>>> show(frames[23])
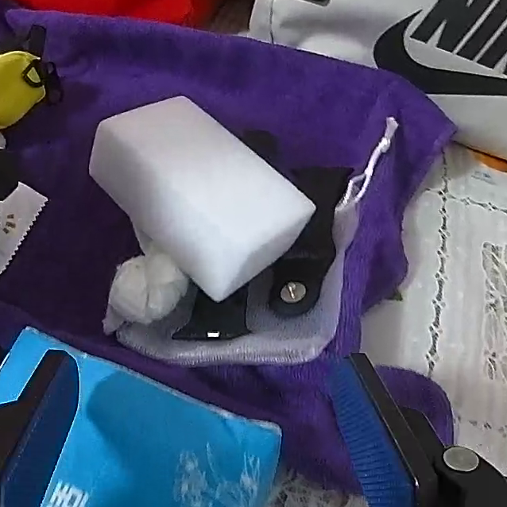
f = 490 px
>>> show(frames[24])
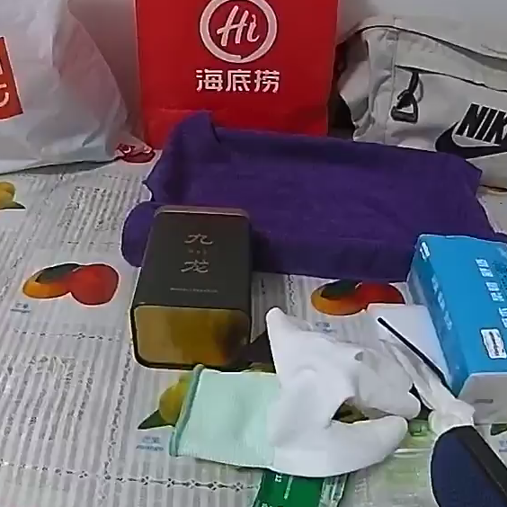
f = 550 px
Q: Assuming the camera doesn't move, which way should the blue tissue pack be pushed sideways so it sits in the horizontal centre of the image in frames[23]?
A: Right
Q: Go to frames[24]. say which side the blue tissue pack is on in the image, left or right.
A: Right
